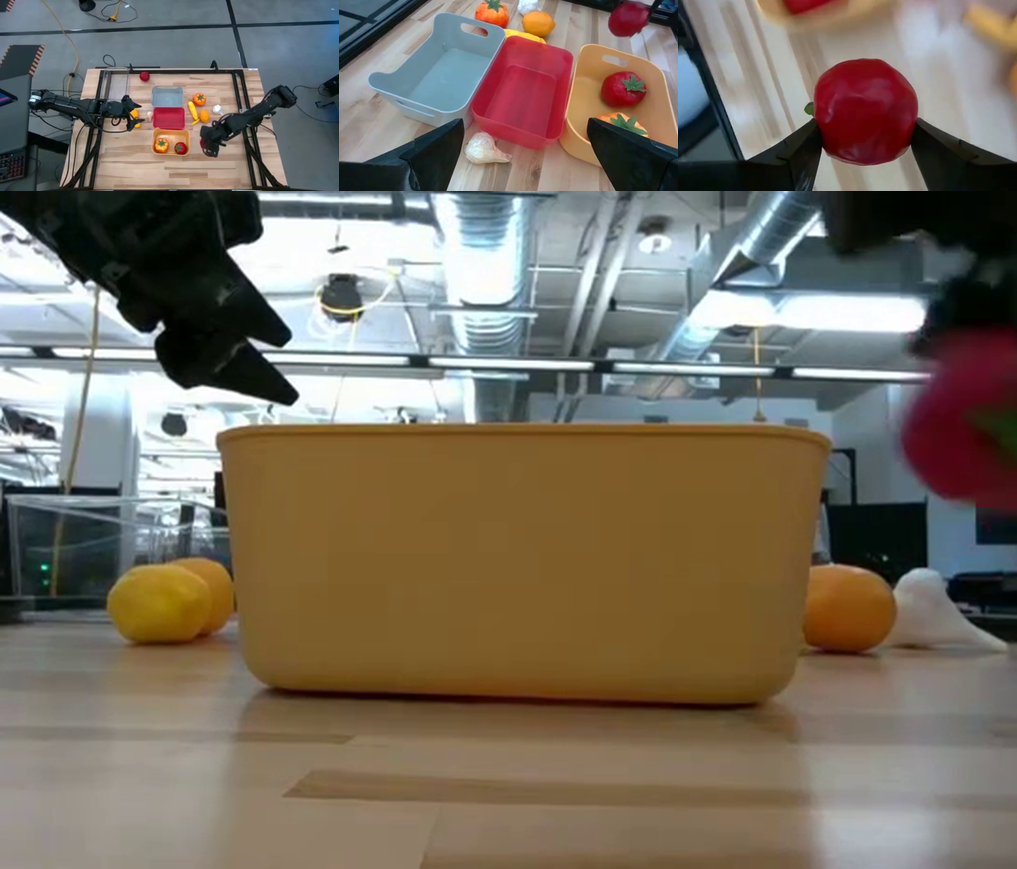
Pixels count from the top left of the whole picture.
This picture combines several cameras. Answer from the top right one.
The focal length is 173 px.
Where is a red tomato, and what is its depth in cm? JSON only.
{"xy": [863, 111], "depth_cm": 8.6}
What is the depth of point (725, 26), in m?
0.247
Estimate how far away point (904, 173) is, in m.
0.221
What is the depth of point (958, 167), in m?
0.063
